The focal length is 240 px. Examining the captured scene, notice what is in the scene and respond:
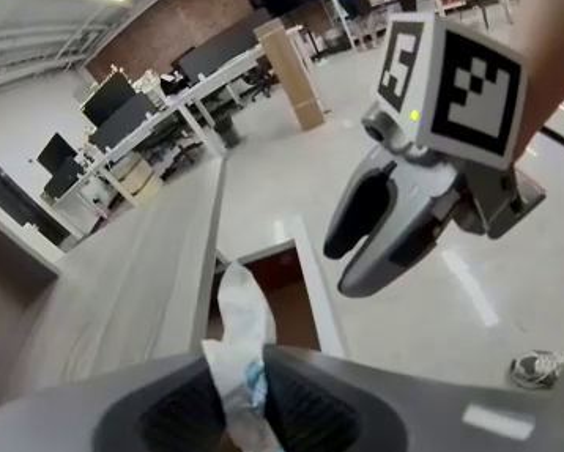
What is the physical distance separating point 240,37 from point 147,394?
2.182 m

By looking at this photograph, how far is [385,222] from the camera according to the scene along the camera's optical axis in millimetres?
157

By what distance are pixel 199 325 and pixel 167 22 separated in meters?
5.231

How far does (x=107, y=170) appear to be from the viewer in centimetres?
228.1

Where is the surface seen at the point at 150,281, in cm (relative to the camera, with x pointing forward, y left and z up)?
(15.1, 9.4, -4.0)

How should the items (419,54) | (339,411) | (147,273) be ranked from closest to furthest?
(339,411) < (419,54) < (147,273)

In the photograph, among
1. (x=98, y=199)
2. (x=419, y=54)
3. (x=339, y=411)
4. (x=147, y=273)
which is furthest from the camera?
(x=98, y=199)

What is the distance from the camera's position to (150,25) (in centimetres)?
314.7

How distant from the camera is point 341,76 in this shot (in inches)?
105.52

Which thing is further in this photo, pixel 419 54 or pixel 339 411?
pixel 419 54

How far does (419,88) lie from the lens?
0.103 m

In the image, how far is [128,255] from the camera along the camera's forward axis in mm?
196

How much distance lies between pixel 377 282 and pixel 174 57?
5.171 metres

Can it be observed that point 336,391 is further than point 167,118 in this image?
No

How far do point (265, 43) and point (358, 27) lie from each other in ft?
9.956

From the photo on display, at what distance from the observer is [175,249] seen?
0.545 feet

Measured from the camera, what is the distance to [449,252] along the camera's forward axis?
749 millimetres

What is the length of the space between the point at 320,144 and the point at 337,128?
21.9cm

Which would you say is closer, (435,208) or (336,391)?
(336,391)

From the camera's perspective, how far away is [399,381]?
0.071 metres

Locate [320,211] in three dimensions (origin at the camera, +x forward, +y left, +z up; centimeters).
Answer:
(125.0, -20.3, 7.4)

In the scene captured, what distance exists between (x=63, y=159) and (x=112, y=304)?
3.211 metres

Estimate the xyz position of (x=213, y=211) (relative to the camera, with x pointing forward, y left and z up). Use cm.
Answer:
(18.4, 5.5, 1.2)
